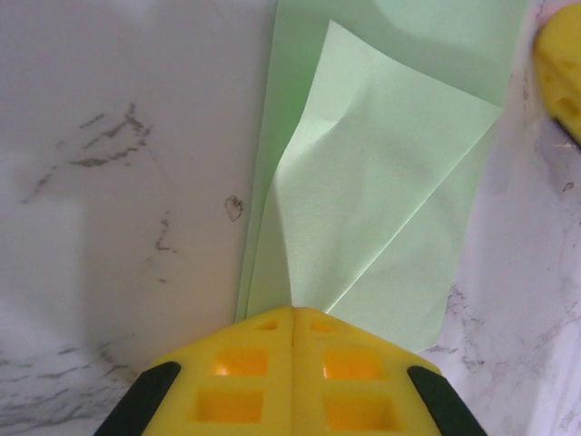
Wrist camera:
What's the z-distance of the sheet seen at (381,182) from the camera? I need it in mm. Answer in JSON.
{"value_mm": 99}

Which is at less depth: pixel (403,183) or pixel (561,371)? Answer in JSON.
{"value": "pixel (403,183)"}

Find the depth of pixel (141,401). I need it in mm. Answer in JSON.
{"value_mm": 53}

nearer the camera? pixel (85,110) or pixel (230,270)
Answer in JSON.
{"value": "pixel (85,110)"}

